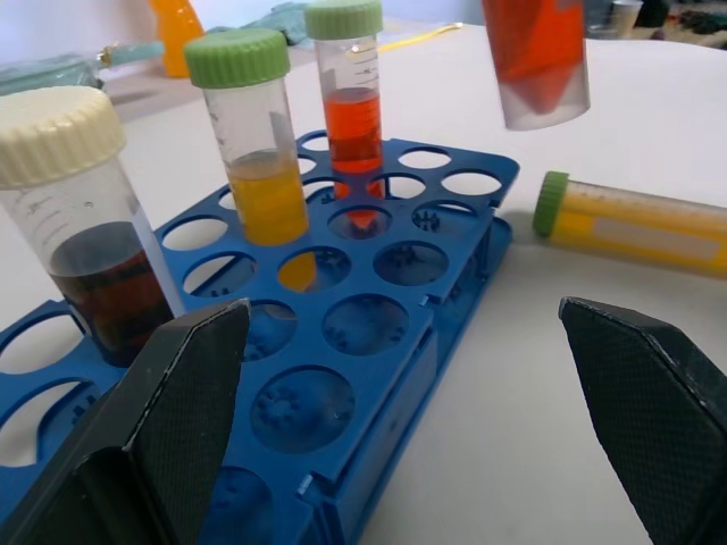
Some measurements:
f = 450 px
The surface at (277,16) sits 68.0 centimetres from the camera.
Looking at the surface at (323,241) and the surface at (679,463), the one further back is the surface at (323,241).
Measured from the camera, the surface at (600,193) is 23.3 centimetres away.
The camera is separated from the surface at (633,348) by 7.4 centimetres.
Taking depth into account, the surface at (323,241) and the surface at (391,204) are 3.9 centimetres apart.
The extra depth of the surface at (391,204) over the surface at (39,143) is 10.9 centimetres.
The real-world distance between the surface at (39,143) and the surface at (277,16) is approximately 69.0 centimetres.
